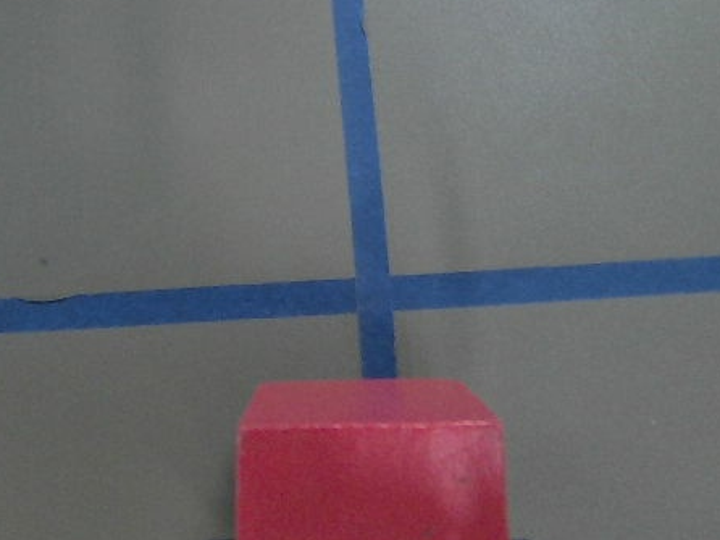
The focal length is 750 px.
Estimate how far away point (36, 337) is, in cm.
21.9
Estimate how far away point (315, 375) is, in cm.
21.2
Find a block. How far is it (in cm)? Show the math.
Pixel: (354, 468)
Edges: (238, 468), (504, 468)
Size in the image = 504 - 238 = 266 px
Actual size ≈ 5.1 cm
Depth = focal length · actual size / size in the image = 750 · 5.1 / 266 = 14.4 cm
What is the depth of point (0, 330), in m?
0.220
